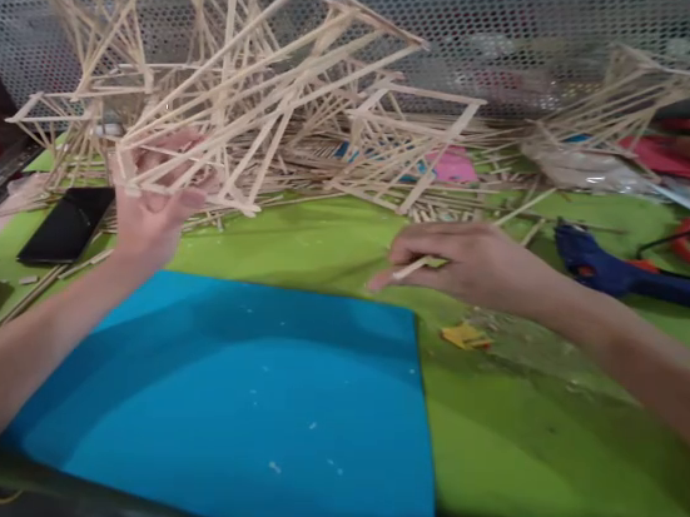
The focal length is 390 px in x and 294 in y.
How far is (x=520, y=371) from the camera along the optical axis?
0.385 metres

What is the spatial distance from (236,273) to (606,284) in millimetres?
327

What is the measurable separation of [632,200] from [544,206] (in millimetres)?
104

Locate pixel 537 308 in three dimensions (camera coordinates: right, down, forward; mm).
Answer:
(117, 39, 334)

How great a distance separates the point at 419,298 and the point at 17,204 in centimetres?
51.0

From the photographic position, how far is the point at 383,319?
1.290 ft

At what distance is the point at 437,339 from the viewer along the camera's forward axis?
39.0cm

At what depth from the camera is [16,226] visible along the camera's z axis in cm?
39.2

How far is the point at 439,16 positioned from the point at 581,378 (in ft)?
2.177

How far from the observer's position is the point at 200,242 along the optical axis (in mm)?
422

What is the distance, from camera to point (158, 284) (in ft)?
1.217

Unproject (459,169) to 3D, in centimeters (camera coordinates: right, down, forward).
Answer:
(14.7, -16.4, 60.0)

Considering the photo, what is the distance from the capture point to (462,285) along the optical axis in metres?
0.330

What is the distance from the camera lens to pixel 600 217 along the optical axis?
1.847 ft

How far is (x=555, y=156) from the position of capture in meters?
0.633

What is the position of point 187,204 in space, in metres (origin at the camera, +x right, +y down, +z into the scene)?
(-0.099, -0.044, 0.237)
